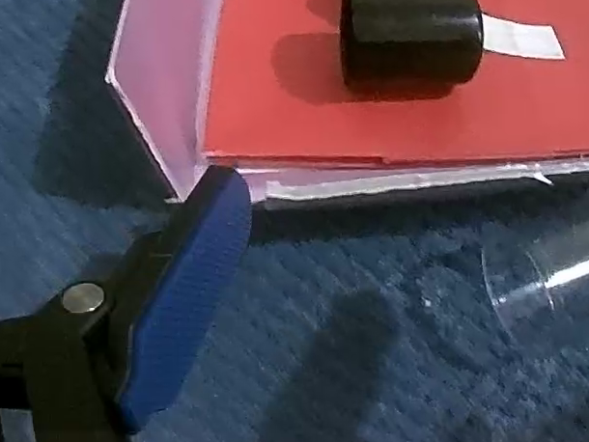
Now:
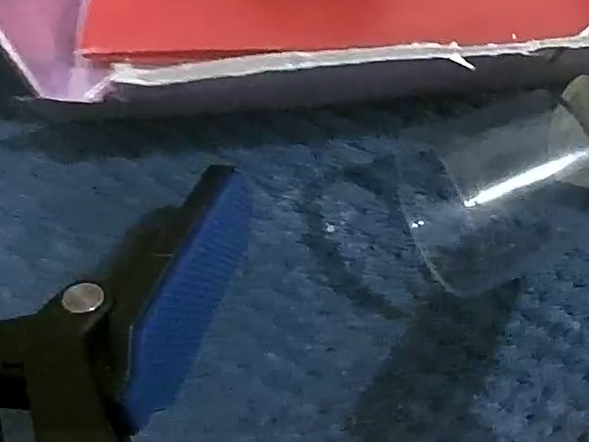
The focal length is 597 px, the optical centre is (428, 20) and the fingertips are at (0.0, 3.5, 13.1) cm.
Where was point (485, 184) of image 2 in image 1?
[551, 269]
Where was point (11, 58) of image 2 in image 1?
[160, 169]
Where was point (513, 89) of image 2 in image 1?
[573, 189]
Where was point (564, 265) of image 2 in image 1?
out of view
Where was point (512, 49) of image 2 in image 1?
[580, 167]
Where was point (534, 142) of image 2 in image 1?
out of view
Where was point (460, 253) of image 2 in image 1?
[531, 322]
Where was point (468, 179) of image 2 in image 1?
[538, 264]
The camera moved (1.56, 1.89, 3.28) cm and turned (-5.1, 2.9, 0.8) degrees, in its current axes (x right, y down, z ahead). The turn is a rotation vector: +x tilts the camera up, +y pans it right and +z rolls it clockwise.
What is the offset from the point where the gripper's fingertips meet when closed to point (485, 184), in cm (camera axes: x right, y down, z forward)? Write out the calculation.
Match in image 1: (551, 269)
Lens distortion: too large to triangulate
Depth ≈ 12.1 cm
Right of the camera = (x − centre x) × depth ÷ focal length = (485 − 428) × 12.1 ÷ 597 = 1.2 cm
Down from the camera = (y − centre y) × depth ÷ focal length = (184 − 20) × 12.1 ÷ 597 = 3.3 cm
Offset = (right, down, depth) − fingertips = (1.2, 3.3, 12.1) − (0.0, 3.5, 13.1) = (1.2, -0.2, -1.0) cm
Is that point where the fingertips would close? yes
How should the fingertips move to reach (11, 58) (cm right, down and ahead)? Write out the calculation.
Match in image 1: (160, 169)
Lens distortion: too large to triangulate
Depth ≈ 11.1 cm
Right of the camera ≈ -9.5 cm
Down from the camera ≈ 0.9 cm
Offset = (right, down, depth) − fingertips = (-9.5, 0.9, 11.1) − (0.0, 3.5, 13.1) = (-9.5, -2.6, -2.0) cm
Is that point where the fingertips would close? no
